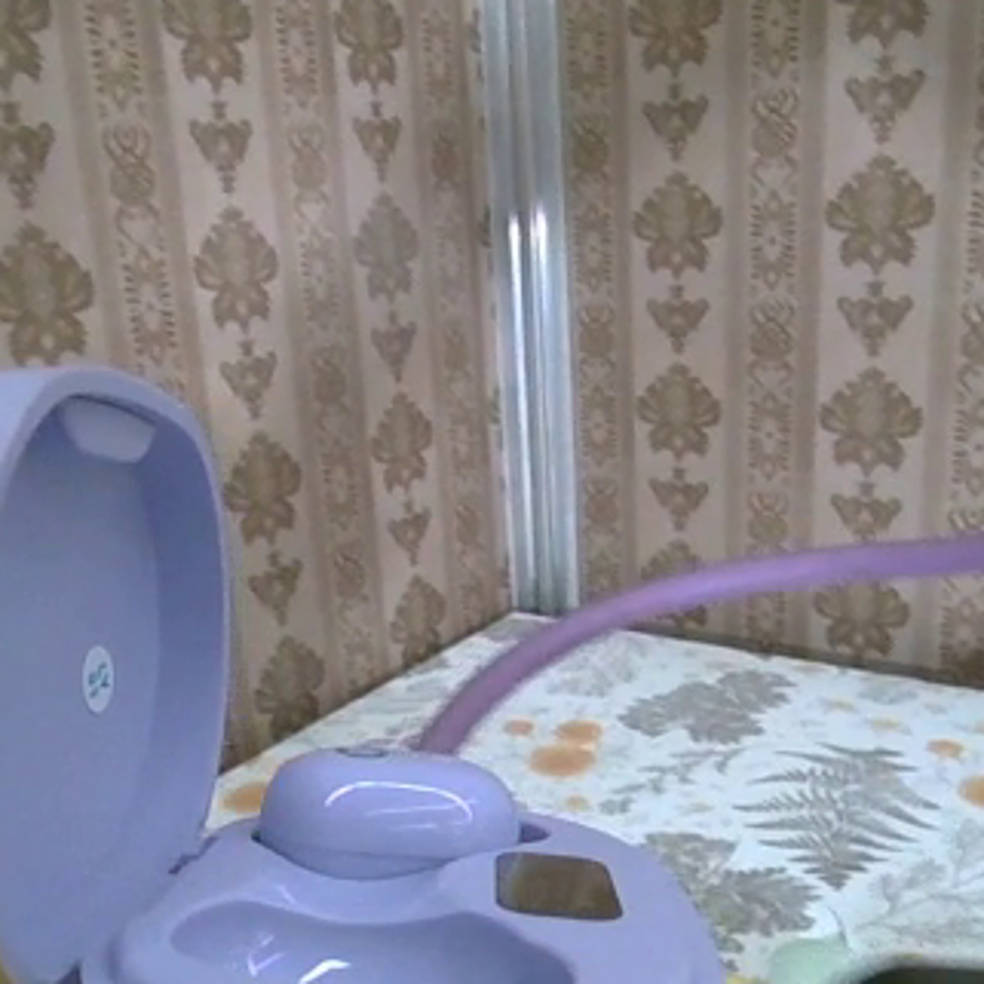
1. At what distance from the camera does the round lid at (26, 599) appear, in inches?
About 3.1 in
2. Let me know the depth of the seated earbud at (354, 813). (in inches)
About 3.5 in
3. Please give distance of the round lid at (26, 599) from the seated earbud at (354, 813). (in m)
About 0.028 m
